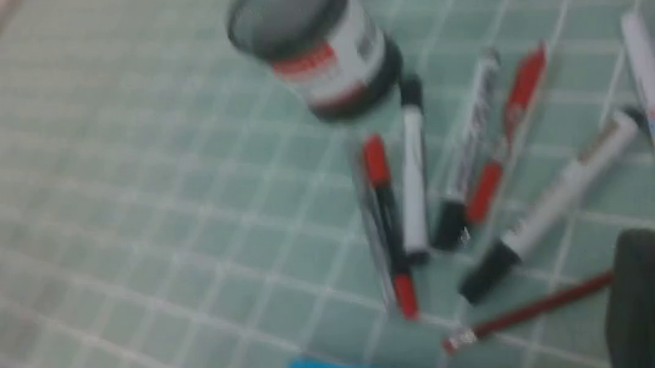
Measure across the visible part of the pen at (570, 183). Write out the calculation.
Real size ~ 14.8 cm
Endpoints: (465, 298), (637, 111)
Size in pixels = sqrt((637 - 465)**2 + (298 - 111)**2) = 254 px
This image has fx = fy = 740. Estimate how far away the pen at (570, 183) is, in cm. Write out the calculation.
Distance = focal length * real size / size in pixels = 740 * 14.8 / 254 = 43.1 cm
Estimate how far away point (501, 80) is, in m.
0.51
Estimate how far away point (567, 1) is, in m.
0.51
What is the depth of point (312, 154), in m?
0.56
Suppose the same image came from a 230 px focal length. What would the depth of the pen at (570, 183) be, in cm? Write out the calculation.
Distance = focal length * real size / size in pixels = 230 * 14.8 / 254 = 13.4 cm
